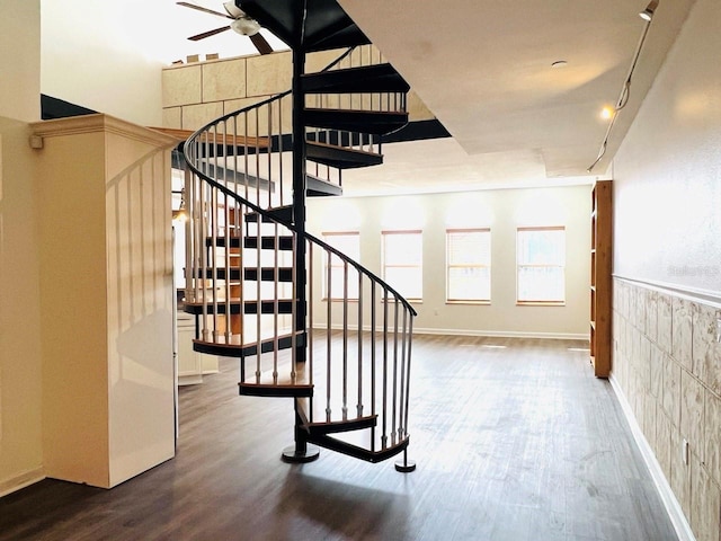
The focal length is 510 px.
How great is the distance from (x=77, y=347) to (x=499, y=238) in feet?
25.0

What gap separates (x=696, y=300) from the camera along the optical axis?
7.36 feet

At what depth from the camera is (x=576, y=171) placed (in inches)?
266

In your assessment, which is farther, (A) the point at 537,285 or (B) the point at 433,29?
(A) the point at 537,285

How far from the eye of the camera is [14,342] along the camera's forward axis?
314 centimetres

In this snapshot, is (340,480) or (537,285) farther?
(537,285)

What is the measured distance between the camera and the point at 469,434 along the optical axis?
406cm

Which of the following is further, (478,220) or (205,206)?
(478,220)

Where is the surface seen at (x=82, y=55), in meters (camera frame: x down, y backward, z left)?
(-2.48, -5.85, 3.21)

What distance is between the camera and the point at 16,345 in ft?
10.3

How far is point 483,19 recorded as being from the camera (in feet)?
7.65

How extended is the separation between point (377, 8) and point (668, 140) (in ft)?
6.12

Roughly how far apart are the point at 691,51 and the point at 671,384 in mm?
1720

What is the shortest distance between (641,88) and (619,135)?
1436mm

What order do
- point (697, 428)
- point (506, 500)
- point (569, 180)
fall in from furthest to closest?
point (569, 180)
point (506, 500)
point (697, 428)

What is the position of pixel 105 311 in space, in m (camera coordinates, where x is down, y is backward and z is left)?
(0.25, -3.12, 1.57)

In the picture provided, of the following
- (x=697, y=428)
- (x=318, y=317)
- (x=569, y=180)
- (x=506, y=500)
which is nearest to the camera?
(x=697, y=428)

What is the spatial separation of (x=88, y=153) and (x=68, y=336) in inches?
45.5

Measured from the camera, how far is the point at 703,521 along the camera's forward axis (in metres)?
2.18

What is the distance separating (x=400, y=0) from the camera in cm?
216

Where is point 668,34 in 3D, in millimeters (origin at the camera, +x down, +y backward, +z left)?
(-1211, -2596, -1580)

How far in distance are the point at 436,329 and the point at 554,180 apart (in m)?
3.47

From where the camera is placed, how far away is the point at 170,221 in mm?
3590
